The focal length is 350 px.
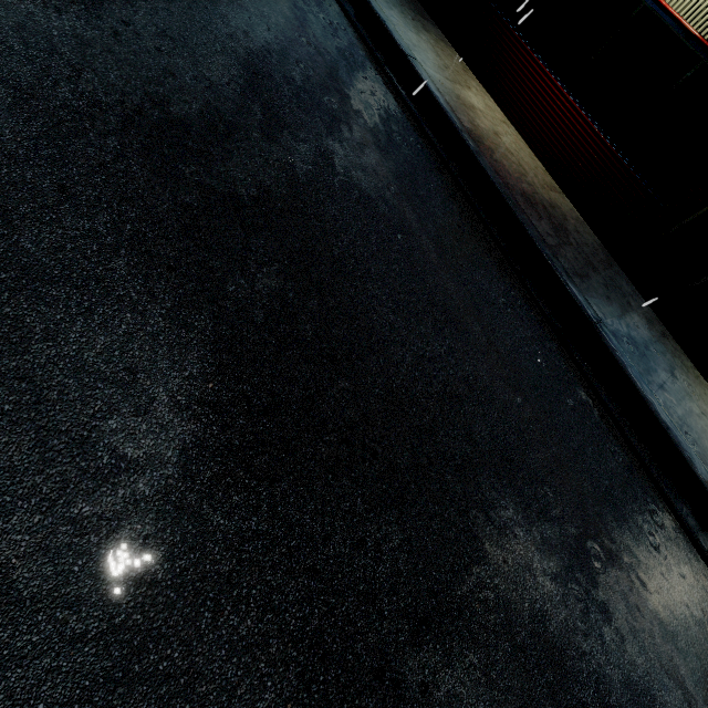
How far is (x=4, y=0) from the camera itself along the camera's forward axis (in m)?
2.33

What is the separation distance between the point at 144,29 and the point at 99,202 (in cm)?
210

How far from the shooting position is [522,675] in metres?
1.97

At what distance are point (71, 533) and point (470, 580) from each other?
201 cm

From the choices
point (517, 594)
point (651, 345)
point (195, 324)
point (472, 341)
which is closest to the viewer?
point (195, 324)

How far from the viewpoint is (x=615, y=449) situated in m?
3.69

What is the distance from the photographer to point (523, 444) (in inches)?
116

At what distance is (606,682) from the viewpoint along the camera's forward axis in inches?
88.2

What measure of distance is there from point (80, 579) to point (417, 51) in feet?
26.3

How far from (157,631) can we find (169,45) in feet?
13.5

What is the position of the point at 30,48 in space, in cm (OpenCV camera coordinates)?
(-206, -195, 226)

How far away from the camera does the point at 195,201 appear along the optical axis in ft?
7.74

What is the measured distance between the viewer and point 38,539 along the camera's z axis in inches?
49.7

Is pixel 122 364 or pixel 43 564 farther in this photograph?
pixel 122 364

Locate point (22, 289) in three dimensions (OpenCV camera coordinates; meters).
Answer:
(-1.50, -0.29, 1.60)

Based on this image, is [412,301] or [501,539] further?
[412,301]

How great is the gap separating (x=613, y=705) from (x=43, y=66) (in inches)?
211

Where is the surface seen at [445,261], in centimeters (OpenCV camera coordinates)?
(96, -97, 371)

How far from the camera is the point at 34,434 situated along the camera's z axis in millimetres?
1391

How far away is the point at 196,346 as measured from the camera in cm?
189

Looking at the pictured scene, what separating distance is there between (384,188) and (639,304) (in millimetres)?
4895

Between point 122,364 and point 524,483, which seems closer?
point 122,364

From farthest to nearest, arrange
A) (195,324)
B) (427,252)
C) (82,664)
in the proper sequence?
(427,252), (195,324), (82,664)
